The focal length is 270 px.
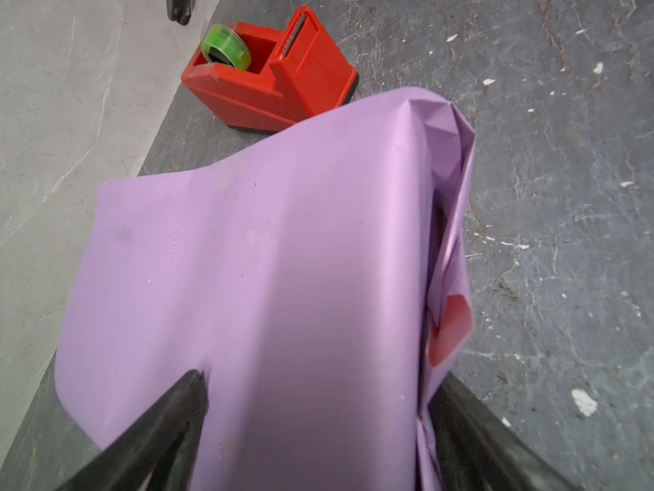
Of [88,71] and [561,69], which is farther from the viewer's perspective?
[88,71]

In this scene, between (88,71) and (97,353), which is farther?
(88,71)

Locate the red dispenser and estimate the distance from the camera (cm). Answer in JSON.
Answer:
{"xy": [286, 81], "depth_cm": 18.2}

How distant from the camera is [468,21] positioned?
0.187 meters

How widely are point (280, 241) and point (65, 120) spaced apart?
472mm

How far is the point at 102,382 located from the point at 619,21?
308 mm

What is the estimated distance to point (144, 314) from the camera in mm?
131

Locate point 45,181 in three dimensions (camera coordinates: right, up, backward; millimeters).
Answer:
(-382, 81, -354)

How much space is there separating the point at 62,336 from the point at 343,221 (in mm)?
197

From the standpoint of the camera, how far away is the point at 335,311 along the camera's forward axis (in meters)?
0.077

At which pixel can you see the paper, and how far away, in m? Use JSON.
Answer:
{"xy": [286, 263], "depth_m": 0.092}

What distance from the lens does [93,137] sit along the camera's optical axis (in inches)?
15.44

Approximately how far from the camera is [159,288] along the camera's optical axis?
0.132 meters

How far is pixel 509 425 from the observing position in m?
0.113

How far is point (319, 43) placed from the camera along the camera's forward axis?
187 millimetres

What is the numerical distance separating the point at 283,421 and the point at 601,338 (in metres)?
0.120

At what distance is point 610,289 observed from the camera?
11.1 centimetres

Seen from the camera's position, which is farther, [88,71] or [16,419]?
[88,71]

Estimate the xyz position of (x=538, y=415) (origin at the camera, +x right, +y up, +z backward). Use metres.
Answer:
(0.080, -0.060, -0.110)
